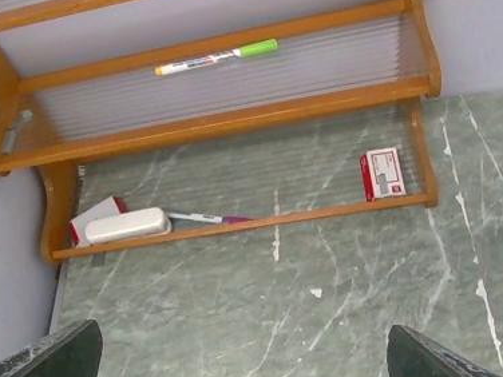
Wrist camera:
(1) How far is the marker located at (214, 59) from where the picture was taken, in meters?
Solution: It's roughly 0.596 m from the lens.
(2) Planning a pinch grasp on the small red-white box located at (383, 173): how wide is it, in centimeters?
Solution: About 4.6 cm.
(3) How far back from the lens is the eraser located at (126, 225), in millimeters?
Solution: The camera is 658 mm from the eraser located at (126, 225).
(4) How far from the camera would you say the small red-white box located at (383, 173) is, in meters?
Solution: Roughly 0.632 m from the viewpoint.
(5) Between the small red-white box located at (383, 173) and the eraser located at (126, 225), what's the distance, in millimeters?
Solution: 323 mm or so.
